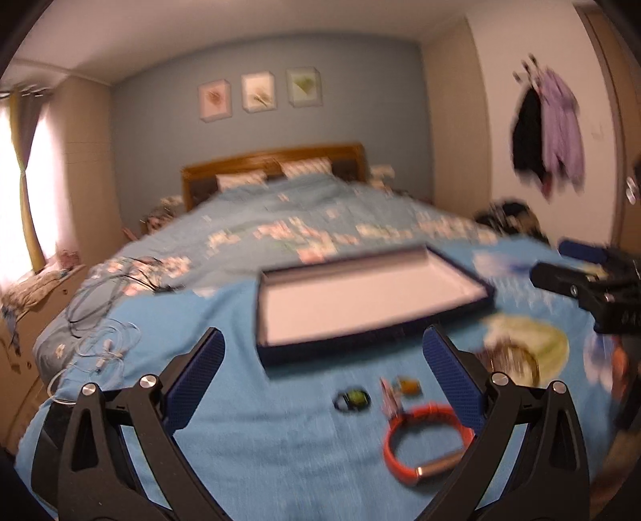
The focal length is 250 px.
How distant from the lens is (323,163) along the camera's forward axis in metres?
2.114

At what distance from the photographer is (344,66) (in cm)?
196.2

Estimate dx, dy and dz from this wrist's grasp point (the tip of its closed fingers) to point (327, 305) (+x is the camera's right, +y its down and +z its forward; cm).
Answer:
(0.6, 2.9, 19.5)

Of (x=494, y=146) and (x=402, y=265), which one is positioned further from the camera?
(x=494, y=146)

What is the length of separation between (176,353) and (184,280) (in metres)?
0.488

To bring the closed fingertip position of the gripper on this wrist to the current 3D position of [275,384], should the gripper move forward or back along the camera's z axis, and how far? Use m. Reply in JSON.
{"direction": "forward", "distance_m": 0.074}

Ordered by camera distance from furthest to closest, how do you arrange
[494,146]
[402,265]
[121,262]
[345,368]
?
[494,146] > [121,262] > [402,265] > [345,368]

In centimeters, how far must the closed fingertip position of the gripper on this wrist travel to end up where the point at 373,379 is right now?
11.5

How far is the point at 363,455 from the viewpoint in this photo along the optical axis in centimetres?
13.2

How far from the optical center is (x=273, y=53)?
71.24 inches

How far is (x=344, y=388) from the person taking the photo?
19.7 centimetres

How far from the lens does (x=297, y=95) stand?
6.645 feet

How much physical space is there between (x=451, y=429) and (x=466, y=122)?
2452 mm

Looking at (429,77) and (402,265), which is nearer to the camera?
(402,265)

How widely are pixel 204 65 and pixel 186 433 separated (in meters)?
2.859

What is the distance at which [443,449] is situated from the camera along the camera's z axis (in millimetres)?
123

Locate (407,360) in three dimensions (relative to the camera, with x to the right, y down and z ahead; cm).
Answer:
(8.3, 10.1, 21.9)

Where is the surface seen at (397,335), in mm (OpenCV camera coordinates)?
(77, 80, 240)

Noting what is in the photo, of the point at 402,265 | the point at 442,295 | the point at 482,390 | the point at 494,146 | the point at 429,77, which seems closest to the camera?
the point at 482,390

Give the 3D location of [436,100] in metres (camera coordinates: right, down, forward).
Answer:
(1.212, -1.694, 2.045)

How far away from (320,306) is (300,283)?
7.6 cm

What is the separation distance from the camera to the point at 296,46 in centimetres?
181.0

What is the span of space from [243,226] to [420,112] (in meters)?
2.414

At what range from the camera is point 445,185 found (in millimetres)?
2343

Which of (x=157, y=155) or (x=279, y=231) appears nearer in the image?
(x=279, y=231)

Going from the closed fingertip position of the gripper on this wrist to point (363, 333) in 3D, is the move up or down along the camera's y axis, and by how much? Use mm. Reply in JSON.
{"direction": "down", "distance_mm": 37}

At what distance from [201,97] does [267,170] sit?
3.592ft
